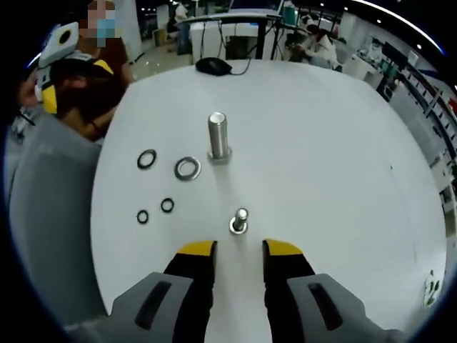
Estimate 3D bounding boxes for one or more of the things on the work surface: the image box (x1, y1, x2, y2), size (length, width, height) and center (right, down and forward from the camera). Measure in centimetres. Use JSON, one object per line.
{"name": "large silver bolt", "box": [208, 112, 231, 164], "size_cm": [2.6, 2.0, 6.8], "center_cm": [-1.1, -3.4, 17.2]}

